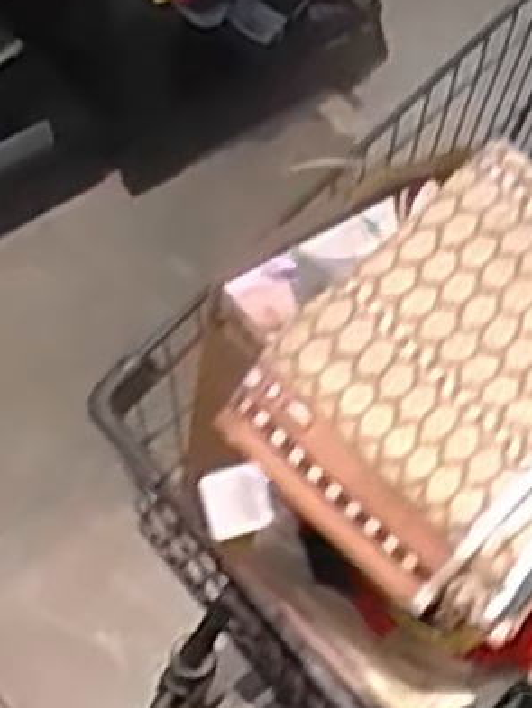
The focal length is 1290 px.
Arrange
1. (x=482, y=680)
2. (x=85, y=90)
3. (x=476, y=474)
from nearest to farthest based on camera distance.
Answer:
(x=476, y=474) < (x=482, y=680) < (x=85, y=90)

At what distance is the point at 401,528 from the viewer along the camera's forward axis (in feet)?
2.083

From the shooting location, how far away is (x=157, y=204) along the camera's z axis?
5.683ft

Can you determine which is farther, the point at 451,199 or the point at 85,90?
the point at 85,90

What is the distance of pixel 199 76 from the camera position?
5.138ft

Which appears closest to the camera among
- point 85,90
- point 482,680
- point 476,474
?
point 476,474

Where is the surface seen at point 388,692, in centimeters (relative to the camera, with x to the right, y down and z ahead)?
(7.1, 19.3, 74.7)

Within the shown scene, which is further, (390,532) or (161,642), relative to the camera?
(161,642)

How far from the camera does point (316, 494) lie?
0.647m

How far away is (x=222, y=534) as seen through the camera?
0.824m

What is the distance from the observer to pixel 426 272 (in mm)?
664

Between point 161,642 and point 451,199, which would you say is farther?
point 161,642

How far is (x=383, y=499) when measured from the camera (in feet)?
2.089

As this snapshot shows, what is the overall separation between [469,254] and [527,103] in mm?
425

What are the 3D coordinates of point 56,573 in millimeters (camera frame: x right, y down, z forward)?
(-230, 242, 1472)

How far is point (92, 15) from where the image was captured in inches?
57.89

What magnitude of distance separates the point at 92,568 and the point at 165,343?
0.664 m

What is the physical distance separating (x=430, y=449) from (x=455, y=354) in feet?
0.167

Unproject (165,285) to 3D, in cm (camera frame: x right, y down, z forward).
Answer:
(-13.2, -9.2, 172.2)

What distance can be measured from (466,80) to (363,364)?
15.15 inches

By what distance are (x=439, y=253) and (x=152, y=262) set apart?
108.6 centimetres

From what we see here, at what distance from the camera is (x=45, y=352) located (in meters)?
1.749

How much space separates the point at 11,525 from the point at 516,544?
0.959m
